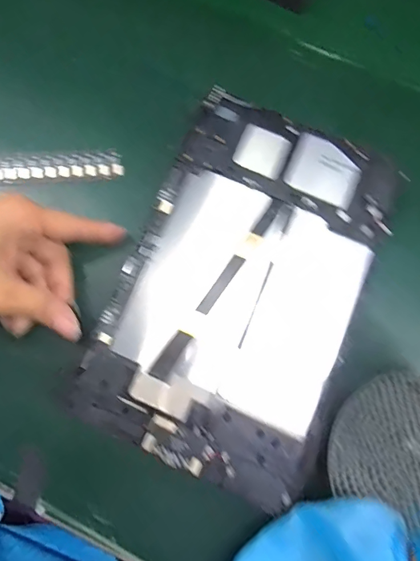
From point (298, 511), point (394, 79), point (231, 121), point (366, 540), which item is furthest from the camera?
point (394, 79)

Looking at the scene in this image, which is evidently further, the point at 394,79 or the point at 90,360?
the point at 394,79

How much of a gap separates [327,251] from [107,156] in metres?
0.174

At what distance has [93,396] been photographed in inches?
10.43

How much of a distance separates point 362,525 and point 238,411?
8.4cm

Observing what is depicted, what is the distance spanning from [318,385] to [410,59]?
11.05 inches

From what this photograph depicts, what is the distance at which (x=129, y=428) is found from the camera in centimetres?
26.5

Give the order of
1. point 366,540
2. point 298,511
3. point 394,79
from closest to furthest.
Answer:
point 366,540 → point 298,511 → point 394,79

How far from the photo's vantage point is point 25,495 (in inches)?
10.98

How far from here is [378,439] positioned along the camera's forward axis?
294 millimetres

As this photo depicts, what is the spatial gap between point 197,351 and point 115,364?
5.2cm

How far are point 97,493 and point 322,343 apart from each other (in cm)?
19.1

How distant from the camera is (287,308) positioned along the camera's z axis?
0.280m

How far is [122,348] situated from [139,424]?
47mm

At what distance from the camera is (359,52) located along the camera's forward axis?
35.0 cm

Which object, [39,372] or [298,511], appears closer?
[298,511]

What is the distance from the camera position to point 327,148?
11.68 inches

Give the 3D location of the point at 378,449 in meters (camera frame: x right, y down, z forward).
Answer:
(0.107, 0.108, 0.294)

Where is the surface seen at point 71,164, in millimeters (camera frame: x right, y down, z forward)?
(-106, -89, 308)

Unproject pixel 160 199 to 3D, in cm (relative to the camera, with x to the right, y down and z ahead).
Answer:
(-3.5, -5.6, 28.3)

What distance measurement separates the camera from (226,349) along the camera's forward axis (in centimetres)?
27.6

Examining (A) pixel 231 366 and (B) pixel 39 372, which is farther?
(B) pixel 39 372

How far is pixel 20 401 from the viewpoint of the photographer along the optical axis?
30.6 cm
